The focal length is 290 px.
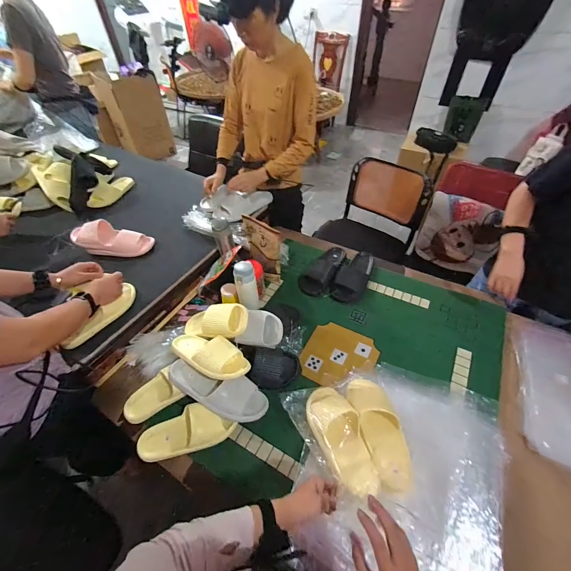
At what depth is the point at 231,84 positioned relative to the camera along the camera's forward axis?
3.617 feet

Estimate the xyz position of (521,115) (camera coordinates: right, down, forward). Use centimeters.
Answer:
(136.3, -98.3, 165.1)

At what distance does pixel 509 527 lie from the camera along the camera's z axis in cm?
64.5

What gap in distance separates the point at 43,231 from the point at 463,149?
7.799ft

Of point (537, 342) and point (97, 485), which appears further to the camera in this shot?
point (97, 485)

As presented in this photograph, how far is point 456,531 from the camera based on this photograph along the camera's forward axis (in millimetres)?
556

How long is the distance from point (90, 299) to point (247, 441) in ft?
1.770

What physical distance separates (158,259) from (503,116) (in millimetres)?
2097

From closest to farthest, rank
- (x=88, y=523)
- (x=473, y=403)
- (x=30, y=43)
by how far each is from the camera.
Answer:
(x=473, y=403)
(x=88, y=523)
(x=30, y=43)

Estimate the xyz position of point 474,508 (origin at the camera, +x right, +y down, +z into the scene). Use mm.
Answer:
(380, 448, 575)

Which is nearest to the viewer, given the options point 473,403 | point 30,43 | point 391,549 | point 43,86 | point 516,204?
point 391,549

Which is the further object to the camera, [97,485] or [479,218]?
[479,218]

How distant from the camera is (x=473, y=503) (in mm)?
580

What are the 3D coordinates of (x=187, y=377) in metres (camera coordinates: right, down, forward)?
(-0.255, 0.240, 0.742)

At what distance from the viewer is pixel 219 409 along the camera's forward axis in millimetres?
707

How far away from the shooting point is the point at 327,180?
2537 millimetres

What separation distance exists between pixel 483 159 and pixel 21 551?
9.382ft

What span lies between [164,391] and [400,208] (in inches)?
73.11

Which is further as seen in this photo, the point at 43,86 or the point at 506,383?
the point at 43,86

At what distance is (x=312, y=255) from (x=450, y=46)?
5.257 feet

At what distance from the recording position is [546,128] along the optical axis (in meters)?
1.583

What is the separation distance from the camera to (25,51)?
1416 mm

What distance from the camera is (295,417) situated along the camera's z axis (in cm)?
67.5
